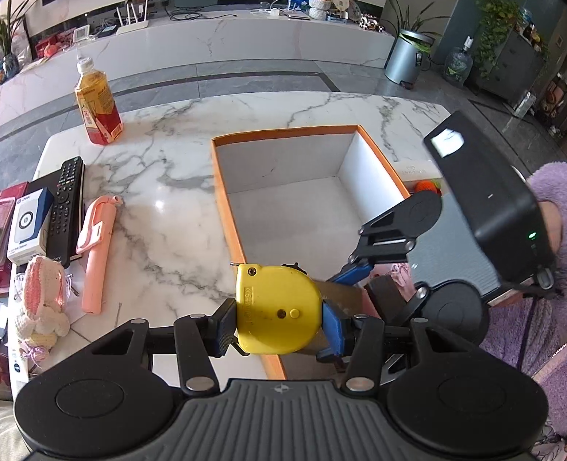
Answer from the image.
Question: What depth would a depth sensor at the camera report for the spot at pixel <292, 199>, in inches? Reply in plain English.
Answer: In this image, the depth of the spot at pixel <292, 199> is roughly 16.4 inches.

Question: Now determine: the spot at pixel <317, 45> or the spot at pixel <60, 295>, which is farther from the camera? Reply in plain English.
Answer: Of the pair the spot at pixel <317, 45> and the spot at pixel <60, 295>, the one farther out is the spot at pixel <317, 45>.

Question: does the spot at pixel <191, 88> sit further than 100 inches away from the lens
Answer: No

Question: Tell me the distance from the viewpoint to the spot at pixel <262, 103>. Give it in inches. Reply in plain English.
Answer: The camera's distance to the spot at pixel <262, 103> comes out to 21.7 inches.

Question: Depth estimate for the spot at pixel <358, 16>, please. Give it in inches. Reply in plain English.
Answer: The depth at the spot at pixel <358, 16> is 58.0 inches.

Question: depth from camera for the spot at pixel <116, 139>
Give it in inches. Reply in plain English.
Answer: Looking through the camera, the spot at pixel <116, 139> is about 17.5 inches away.

